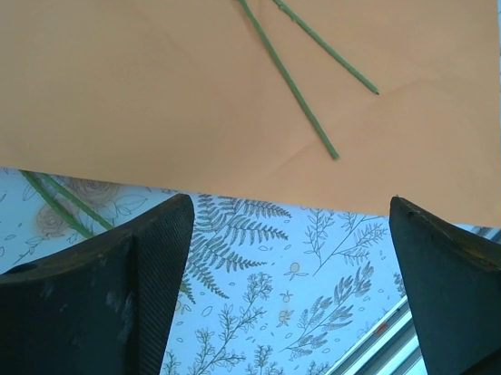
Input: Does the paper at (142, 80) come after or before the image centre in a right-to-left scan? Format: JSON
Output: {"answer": "after"}
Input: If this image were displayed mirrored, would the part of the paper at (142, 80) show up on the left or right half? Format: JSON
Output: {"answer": "right"}
